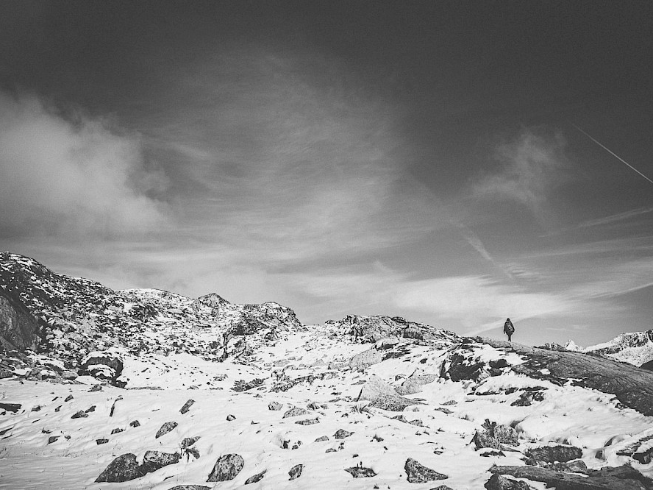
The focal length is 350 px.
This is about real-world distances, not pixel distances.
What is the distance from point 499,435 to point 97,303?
79.0 metres

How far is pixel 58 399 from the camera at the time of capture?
2803 centimetres

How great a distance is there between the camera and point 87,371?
4654 cm

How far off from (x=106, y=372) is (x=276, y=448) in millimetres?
40956

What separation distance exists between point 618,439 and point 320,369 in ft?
111

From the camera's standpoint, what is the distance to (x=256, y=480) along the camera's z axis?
1410cm

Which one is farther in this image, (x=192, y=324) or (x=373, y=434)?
(x=192, y=324)

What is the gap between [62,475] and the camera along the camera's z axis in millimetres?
16757

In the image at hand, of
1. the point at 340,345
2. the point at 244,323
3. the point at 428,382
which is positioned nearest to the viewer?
the point at 428,382

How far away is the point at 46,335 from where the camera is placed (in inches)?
2122

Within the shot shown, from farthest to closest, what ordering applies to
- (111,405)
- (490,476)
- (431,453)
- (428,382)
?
1. (428,382)
2. (111,405)
3. (431,453)
4. (490,476)

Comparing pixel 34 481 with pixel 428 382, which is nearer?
pixel 34 481

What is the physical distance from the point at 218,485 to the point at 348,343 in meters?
42.3

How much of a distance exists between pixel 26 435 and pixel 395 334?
2378 inches

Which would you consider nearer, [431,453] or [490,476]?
[490,476]

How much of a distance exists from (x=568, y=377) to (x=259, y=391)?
91.1 feet

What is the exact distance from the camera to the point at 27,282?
63.4 m

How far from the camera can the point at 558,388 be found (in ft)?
72.5

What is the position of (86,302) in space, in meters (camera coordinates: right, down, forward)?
(-48.09, 11.59, 71.92)

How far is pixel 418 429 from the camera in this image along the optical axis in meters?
18.3

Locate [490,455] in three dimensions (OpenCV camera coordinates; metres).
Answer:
(6.95, 8.90, 14.42)

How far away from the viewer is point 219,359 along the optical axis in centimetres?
6335

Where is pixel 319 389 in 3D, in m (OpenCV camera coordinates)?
(-0.61, 14.33, 34.37)
